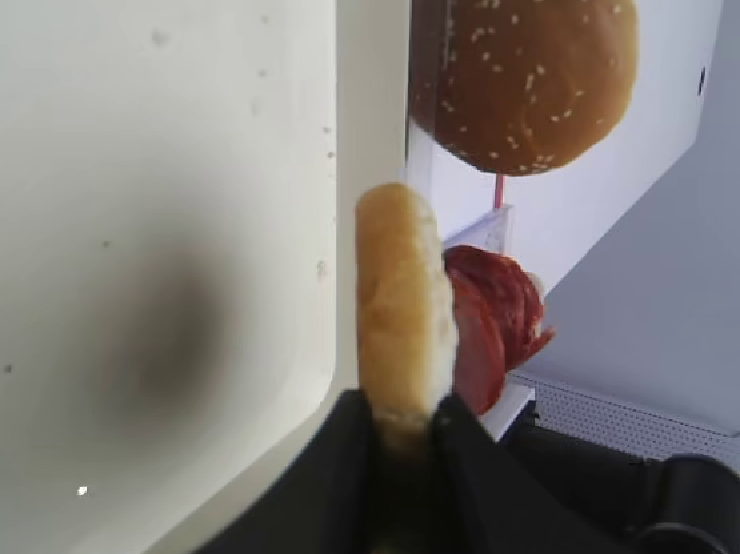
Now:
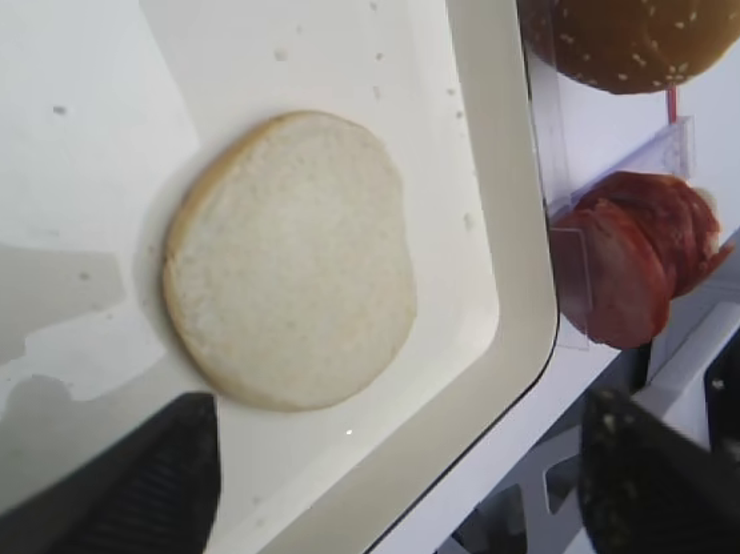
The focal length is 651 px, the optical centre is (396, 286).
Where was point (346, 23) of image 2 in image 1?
[236, 24]
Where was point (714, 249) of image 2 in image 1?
[536, 333]
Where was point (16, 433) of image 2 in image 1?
out of view
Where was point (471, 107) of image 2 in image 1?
[343, 149]
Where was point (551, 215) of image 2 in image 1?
hidden
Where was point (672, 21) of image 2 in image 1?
[548, 114]
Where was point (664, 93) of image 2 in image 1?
[495, 181]
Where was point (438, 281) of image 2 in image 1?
[280, 330]
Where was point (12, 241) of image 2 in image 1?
out of view
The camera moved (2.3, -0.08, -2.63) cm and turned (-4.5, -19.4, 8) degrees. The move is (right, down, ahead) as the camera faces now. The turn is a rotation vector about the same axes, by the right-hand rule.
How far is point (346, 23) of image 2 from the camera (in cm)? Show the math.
Match in image 1: (236, 24)
Lens distortion: small
Without the rotation = (236, 24) rotated by (4.5, 19.4, -8) degrees = (419, -18)
Disparity in x = 419 - 346 = 73 px
Pixels from centre = 419 - 396 = 23 px
Depth = (focal length * move right - pixels from centre * move ahead) / disparity = (651 * 2.3 - 23 * (-2.63)) / 73 = (1497.3 - (-60.49)) / 73 = 1557.79 / 73 = 21.3 cm
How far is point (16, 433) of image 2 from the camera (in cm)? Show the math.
Match in image 1: out of view, so can't triangulate
Depth by eye ≈ 15.8 cm
